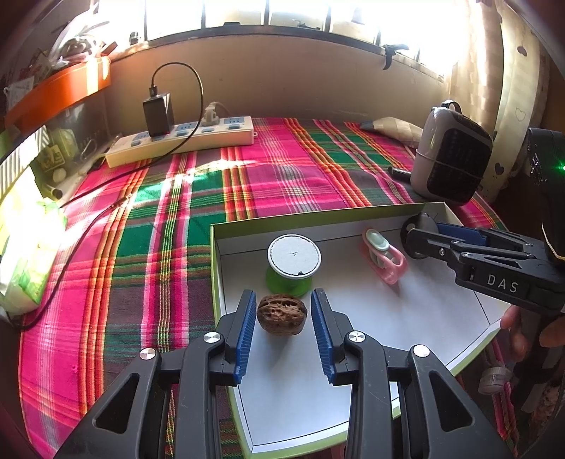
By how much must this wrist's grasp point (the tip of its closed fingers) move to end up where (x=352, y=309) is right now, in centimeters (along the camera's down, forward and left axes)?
(1.6, 1.8, -5.2)

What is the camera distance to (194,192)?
22.5 centimetres

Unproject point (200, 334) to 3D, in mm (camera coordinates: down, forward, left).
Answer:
(63, 128, 55)

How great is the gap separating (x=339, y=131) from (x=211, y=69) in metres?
0.314

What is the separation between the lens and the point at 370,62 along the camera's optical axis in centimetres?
37.0

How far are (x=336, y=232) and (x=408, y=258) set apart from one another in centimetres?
7.8

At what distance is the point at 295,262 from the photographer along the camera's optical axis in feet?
0.438

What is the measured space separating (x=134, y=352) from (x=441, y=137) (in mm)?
368

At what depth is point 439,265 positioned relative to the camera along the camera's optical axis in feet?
0.591

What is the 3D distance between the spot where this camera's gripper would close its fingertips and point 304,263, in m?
0.025

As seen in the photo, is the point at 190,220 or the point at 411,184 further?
the point at 411,184

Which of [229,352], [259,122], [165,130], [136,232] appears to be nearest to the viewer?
[229,352]

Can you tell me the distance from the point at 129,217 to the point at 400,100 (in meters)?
0.665

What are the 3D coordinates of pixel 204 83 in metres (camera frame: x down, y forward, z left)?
(-0.348, 0.370, 0.174)

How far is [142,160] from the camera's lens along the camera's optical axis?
0.276 m

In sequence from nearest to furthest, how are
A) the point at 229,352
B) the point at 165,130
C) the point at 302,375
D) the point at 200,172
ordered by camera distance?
the point at 229,352 → the point at 302,375 → the point at 200,172 → the point at 165,130

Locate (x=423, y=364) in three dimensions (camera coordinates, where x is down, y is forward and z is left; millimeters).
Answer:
(44, 56, -50)

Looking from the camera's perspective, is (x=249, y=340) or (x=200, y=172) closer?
(x=249, y=340)

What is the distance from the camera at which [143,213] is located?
200 millimetres

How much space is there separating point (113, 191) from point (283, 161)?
9.48 inches

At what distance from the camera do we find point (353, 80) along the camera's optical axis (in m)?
0.408

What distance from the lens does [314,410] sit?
0.332 feet

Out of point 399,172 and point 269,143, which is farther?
point 269,143

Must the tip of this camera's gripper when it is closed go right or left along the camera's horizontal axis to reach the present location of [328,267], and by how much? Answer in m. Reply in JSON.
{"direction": "right", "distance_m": 0.037}

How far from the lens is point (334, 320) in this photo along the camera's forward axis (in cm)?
8.9

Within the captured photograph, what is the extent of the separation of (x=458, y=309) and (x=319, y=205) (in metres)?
0.179

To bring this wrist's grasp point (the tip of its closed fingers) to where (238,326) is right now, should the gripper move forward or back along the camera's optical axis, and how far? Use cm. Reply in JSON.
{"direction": "back", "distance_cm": 4.4}
